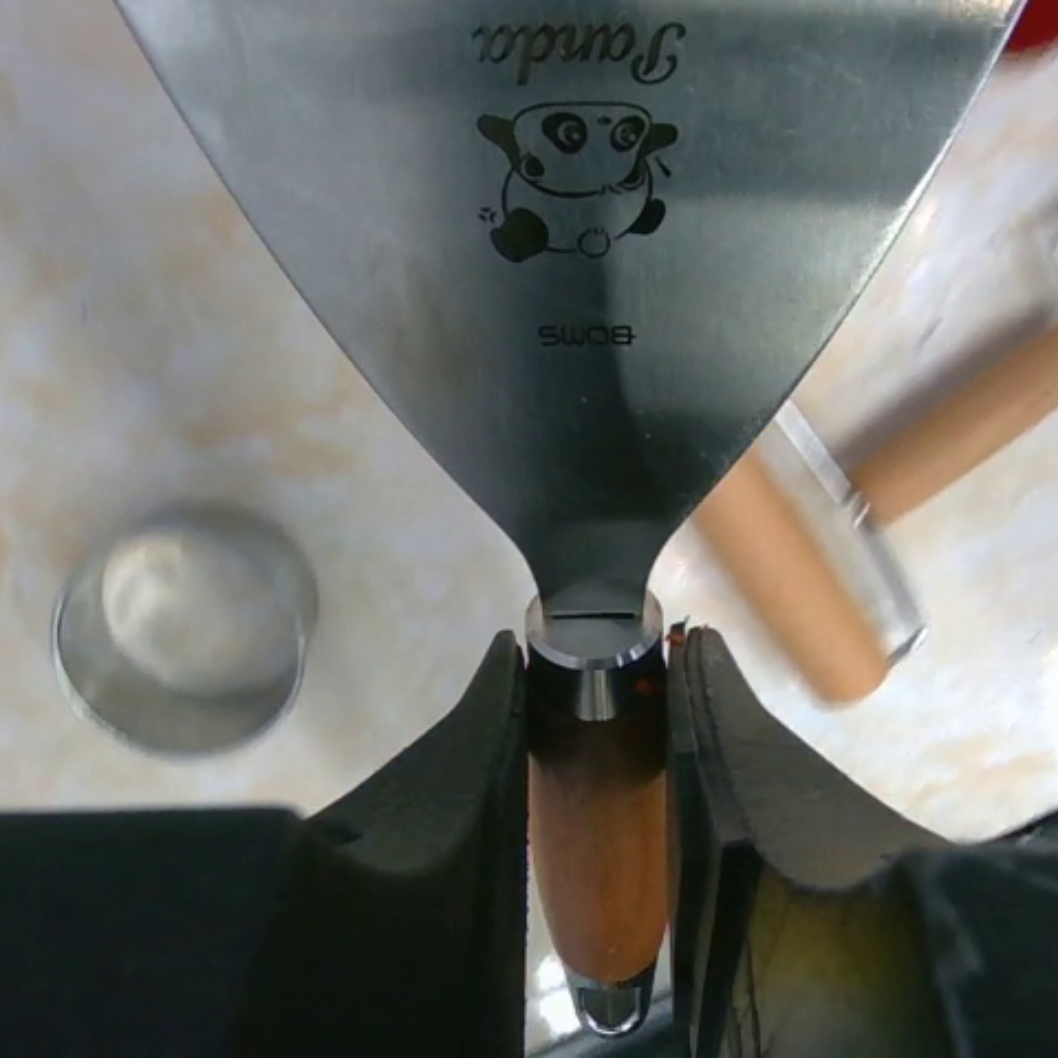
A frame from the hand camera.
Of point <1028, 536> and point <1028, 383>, point <1028, 536> is lower.
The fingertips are 15.7 centimeters off the work surface.
